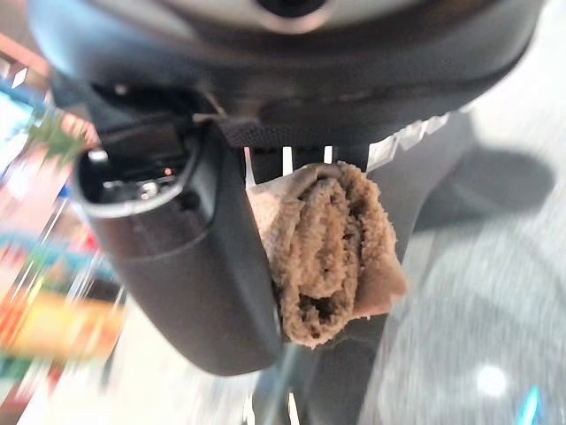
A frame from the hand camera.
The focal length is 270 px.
In this picture, how far from the camera is point x=329, y=141? Use a full sentence.
The camera's distance to point x=329, y=141 comes out to 7.4 centimeters.

In this picture, how far from the camera is point x=533, y=319? Use a full sentence.
The camera's distance to point x=533, y=319 comes out to 11.8 centimeters.

In this picture, how far from the camera is point x=251, y=144? Use a full sentence.
The camera's distance to point x=251, y=144 comes out to 7.9 centimeters.

In this picture, how far from the camera is point x=316, y=137? Use a full sentence.
The camera's distance to point x=316, y=137 comes out to 7.1 centimeters.

In this picture, how far from the camera is point x=149, y=39? Use a full sentence.
The camera's distance to point x=149, y=39 comes out to 4.4 centimeters.

In this picture, how far from the camera is point x=246, y=305? Use a full sentence.
The camera's distance to point x=246, y=305 comes out to 7.7 centimeters.

